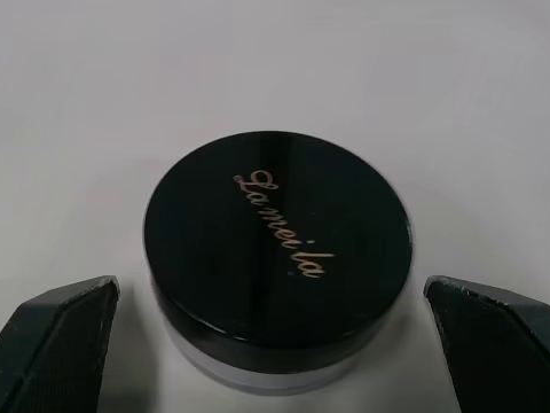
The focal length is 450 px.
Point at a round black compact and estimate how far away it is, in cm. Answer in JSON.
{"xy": [276, 236], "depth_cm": 8.4}
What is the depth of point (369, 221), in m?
0.089
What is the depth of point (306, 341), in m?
0.075
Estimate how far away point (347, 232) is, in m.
0.087
